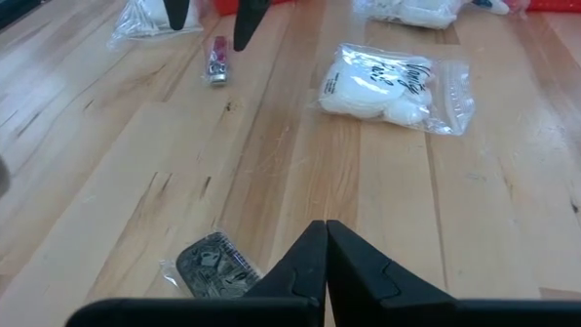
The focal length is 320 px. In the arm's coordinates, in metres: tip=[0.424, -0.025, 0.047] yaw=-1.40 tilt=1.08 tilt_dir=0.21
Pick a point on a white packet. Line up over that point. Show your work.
White packet: at (399, 88)
Spot straight below the gripper: (328, 296)
Gap right in the image ≈ 0.057 m
Gap up in the image ≈ 0.137 m
Image right, in the arm's axes = (cos(yaw), sin(yaw)) = (cos(-1.40), sin(-1.40)) = (0.170, -0.985)
Image up, in the arm's axes = (-sin(yaw), cos(yaw)) = (0.985, 0.170)
Move = gap right · image right + gap up · image up = 0.057 · (0.170, -0.985) + 0.137 · (0.985, 0.170) = (0.145, -0.033) m
Goal = tip + move = (0.424, -0.025) + (0.145, -0.033) = (0.569, -0.058) m
Distance to move = √(0.145² + (-0.033)²) = 0.149 m
Lined up to begin with (within 0.02 m)? 0.149 ≥ 0.02, so no
